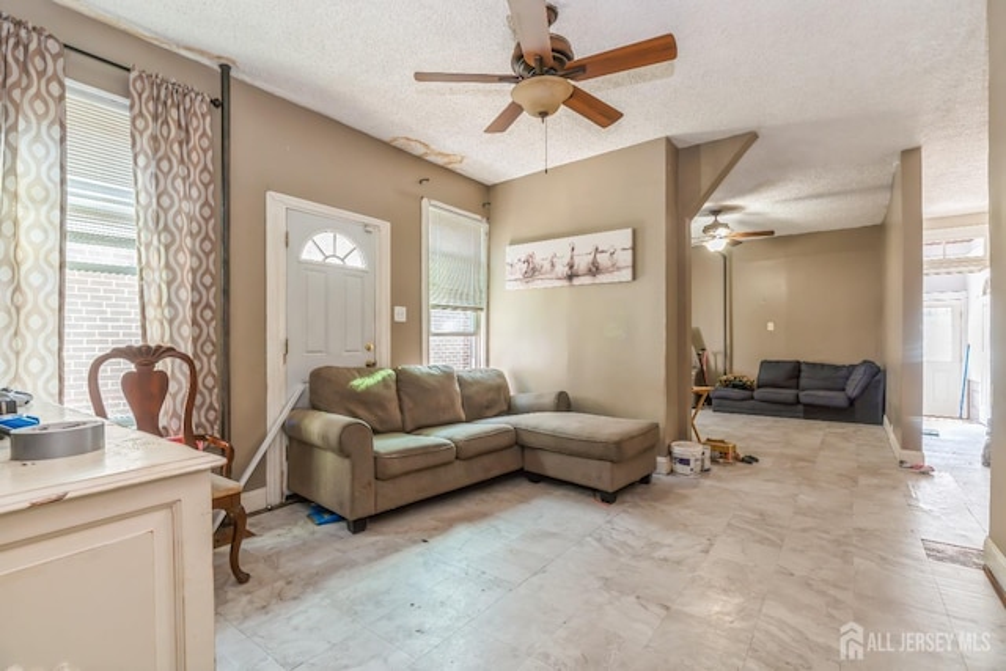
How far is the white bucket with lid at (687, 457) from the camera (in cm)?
390.6
